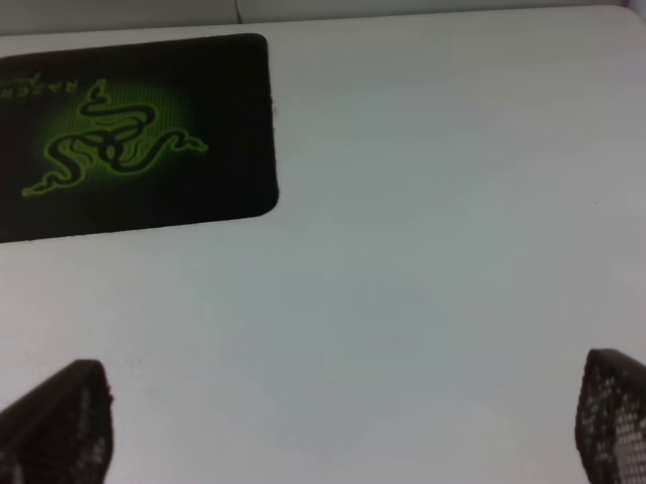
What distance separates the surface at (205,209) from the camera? 0.491 meters
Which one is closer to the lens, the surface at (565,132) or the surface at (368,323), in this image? the surface at (368,323)
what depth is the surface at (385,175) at 0.506 meters
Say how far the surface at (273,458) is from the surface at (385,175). 0.243 meters
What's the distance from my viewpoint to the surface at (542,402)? 0.383 meters
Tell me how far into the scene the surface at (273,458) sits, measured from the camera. 0.368 meters
